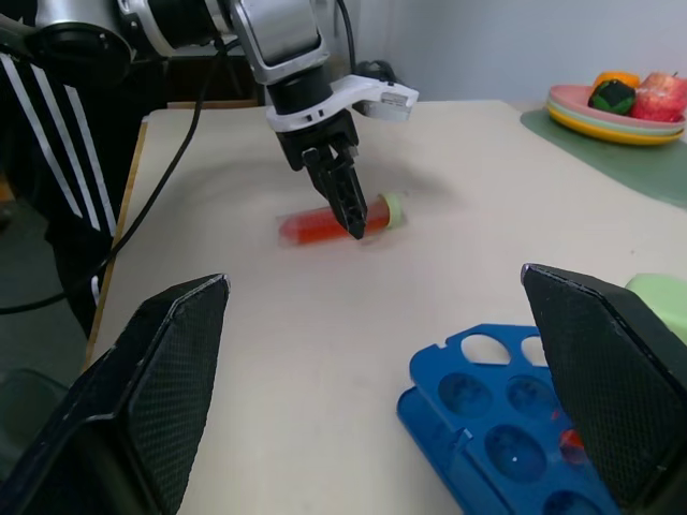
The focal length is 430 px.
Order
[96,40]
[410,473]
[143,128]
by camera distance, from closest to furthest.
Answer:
[410,473]
[96,40]
[143,128]

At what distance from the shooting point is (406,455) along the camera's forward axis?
0.769 feet

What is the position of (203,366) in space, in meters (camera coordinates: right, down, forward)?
(-0.026, 0.022, 0.082)

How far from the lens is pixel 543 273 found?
9.2 centimetres

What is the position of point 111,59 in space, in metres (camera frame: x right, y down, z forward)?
(-0.179, -0.154, 0.326)

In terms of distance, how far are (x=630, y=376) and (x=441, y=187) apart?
0.427 m

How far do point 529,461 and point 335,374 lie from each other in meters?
0.124

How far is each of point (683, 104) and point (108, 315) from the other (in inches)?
31.43

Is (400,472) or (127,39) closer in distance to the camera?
(400,472)

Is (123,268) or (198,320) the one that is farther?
(123,268)

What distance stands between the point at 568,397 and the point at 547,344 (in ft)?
0.040

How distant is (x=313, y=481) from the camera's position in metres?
0.221

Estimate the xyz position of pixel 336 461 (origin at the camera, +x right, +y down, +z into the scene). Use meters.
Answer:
(-0.001, 0.114, 0.230)

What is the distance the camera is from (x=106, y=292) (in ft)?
1.077

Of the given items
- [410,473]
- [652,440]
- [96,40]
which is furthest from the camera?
[96,40]

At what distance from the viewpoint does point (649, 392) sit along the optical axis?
0.061 meters

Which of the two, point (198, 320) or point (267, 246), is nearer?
point (198, 320)

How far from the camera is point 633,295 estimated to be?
73mm

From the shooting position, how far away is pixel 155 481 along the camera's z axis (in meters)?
0.062

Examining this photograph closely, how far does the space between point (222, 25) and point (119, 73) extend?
95 mm

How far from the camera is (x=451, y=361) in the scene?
237 mm

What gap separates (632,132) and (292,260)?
1.776ft

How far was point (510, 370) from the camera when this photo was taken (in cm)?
23.3
